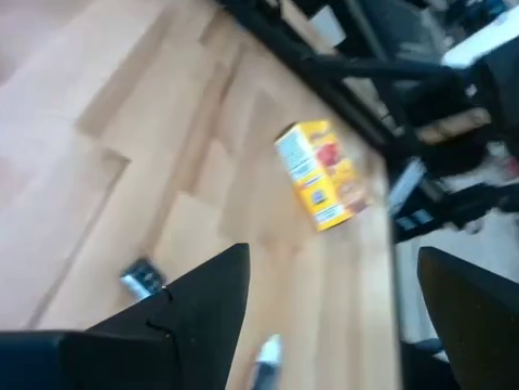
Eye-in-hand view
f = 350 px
Is the cereal box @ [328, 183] within a radius of 0.2 m around the gripper fingertips? Return a boolean. Answer: false
